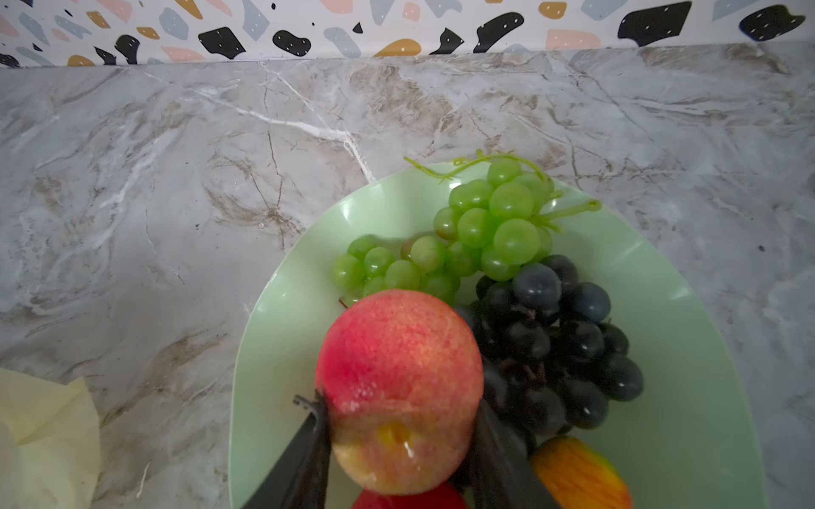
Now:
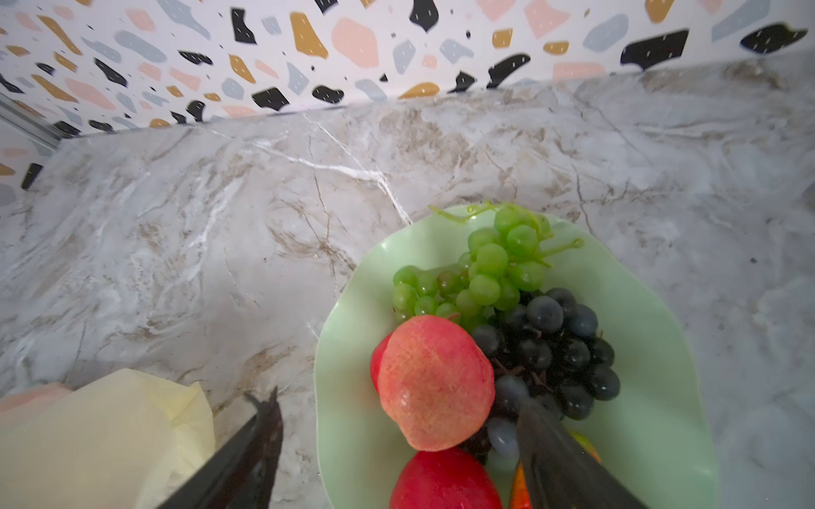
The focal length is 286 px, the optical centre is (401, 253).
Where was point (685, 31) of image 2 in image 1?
[688, 4]
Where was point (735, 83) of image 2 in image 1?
[736, 63]
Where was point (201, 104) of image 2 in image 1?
[134, 41]
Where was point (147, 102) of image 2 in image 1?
[62, 31]
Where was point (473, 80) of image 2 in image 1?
[459, 41]
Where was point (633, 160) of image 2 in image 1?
[632, 135]
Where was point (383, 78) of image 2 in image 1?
[358, 28]
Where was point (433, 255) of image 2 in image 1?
[401, 222]
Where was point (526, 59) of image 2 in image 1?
[519, 20]
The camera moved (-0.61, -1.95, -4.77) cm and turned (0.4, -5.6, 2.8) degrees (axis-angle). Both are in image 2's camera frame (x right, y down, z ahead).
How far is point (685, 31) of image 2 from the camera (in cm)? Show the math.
Match in image 1: (688, 4)
Lens distortion: small, but non-square pixels can throw off triangulation
Depth ≈ 28.7 cm
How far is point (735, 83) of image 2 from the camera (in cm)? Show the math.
Match in image 1: (736, 63)
Lens distortion: small, but non-square pixels can throw off triangulation
Depth ≈ 27.4 cm
